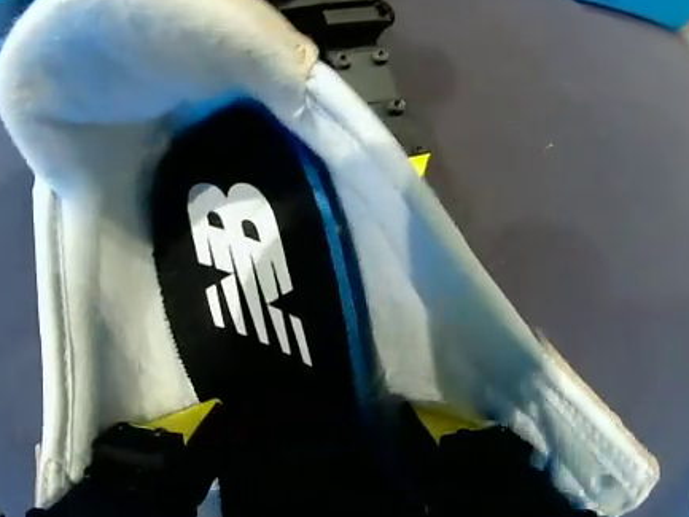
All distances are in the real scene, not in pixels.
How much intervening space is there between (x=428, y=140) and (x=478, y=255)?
0.056 m

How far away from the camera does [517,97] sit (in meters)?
0.150

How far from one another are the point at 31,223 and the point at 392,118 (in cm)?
20.7

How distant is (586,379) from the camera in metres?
0.131

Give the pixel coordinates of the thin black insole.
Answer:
(252, 275)

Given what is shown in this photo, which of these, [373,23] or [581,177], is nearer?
[373,23]

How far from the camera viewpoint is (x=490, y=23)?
0.522ft

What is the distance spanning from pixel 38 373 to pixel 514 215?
10.57 inches

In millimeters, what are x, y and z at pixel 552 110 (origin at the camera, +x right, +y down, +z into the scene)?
(120, -86, 150)

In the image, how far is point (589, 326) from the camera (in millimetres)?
134

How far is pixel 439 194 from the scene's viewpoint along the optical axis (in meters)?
0.141

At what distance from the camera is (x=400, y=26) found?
6.11 inches

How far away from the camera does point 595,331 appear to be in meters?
0.134

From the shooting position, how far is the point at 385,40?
15.3cm

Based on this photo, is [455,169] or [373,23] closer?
[373,23]

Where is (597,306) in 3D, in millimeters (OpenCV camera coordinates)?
(132, 21, 136)

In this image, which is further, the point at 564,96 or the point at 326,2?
the point at 564,96

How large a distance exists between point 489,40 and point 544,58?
0.134 feet
